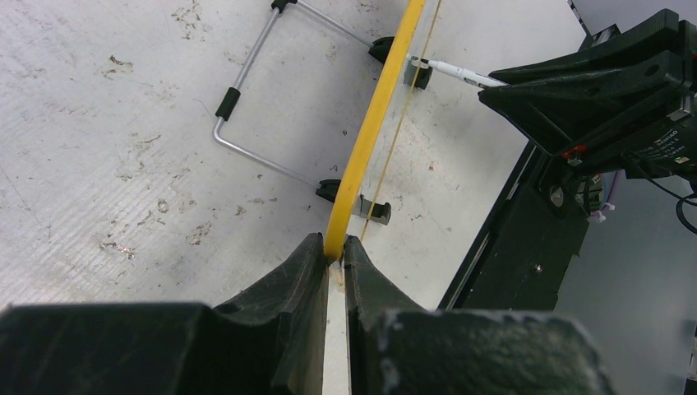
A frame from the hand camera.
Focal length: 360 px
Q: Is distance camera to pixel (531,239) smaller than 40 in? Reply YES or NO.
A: YES
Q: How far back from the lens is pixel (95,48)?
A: 9.8 in
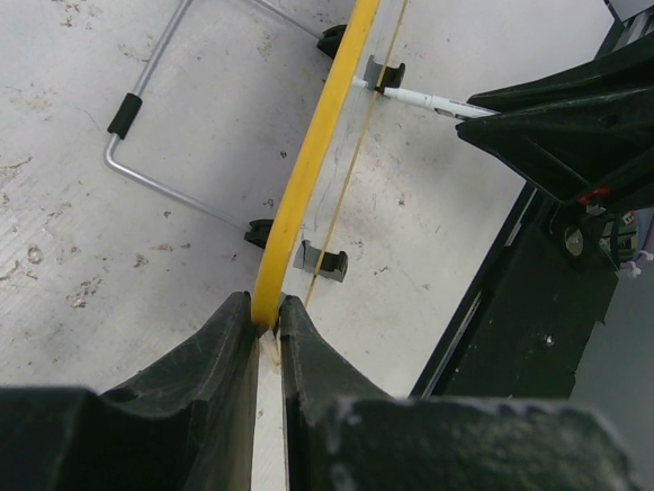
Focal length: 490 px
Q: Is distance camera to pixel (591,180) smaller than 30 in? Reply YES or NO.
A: YES
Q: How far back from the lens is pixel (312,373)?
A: 3.4 in
